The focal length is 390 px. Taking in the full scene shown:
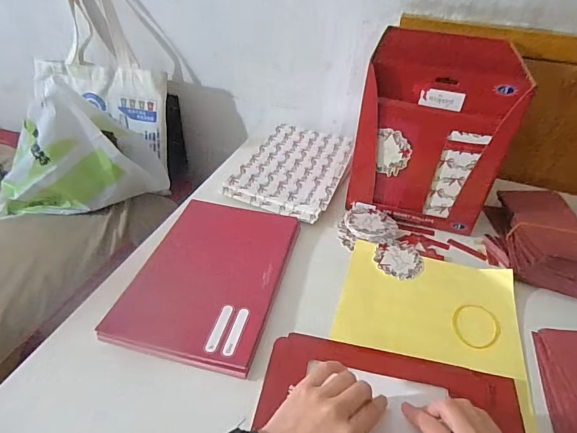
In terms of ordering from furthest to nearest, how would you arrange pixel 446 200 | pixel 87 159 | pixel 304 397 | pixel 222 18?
pixel 222 18
pixel 87 159
pixel 446 200
pixel 304 397

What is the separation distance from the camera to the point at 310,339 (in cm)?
45.5

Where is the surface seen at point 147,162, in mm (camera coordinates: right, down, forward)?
(-315, -121, 877)

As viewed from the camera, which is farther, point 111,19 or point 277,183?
point 111,19

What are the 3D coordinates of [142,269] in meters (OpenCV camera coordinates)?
(-0.190, 0.069, 0.514)

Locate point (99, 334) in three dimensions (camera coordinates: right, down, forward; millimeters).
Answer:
(-207, 130, 433)

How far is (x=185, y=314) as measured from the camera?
46.2 cm

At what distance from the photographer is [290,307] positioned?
48.7cm

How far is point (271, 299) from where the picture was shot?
0.49 metres

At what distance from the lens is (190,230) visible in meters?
0.57

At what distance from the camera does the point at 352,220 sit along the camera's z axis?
0.61m

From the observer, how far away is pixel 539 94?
2.323 ft

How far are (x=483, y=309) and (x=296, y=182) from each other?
34.2 centimetres

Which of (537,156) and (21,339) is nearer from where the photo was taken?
(21,339)

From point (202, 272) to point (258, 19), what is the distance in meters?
0.57

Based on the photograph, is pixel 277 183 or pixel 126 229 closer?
pixel 277 183

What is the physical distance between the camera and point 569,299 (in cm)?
52.0

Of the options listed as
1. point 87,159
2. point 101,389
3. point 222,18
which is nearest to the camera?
point 101,389

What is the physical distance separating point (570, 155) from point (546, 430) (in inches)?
21.92

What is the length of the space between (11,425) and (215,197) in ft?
1.28

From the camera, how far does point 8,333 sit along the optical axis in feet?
1.95

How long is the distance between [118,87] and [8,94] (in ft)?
1.93

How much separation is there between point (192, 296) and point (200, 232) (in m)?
0.12
